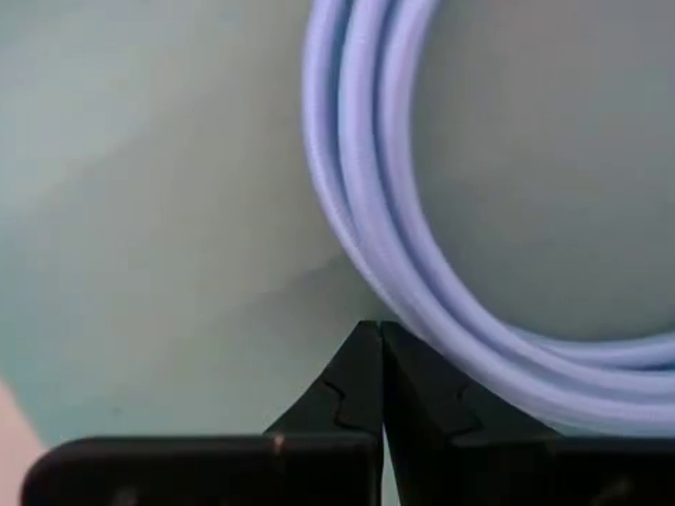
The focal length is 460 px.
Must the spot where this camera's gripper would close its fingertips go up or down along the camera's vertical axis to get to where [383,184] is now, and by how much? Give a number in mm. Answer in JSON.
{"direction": "up", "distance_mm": 34}

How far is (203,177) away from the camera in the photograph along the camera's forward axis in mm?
103

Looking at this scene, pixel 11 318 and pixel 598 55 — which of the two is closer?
pixel 598 55

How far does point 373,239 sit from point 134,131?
0.059 metres

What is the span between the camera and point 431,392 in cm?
7.0

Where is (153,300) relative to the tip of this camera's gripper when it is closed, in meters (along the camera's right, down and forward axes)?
(-0.055, -0.009, 0.003)

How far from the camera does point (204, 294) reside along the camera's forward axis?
0.111 metres

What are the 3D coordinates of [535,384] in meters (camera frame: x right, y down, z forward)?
(0.042, 0.028, 0.096)

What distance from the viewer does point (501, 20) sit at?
90 millimetres

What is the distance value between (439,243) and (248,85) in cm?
5.4

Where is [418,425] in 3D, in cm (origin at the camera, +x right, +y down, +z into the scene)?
(1.3, 2.7, 7.2)

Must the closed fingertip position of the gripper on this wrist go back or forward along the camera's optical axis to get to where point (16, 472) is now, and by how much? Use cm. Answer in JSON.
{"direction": "forward", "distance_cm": 2.0}

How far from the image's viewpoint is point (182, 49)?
0.096 m

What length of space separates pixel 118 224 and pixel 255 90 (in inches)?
1.79

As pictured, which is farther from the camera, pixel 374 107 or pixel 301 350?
pixel 301 350

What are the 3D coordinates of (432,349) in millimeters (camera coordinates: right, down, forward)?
(19, 19, 89)

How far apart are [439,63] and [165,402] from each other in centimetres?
10.6

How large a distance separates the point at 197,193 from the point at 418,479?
7.5 centimetres

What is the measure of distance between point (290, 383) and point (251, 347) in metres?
0.014

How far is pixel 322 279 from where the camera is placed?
10.7 cm

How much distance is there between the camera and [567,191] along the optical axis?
9.7 cm

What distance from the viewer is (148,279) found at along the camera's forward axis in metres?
0.111

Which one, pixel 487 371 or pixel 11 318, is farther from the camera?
pixel 11 318

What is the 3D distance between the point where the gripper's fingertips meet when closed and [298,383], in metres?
0.024

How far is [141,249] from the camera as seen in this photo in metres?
0.109
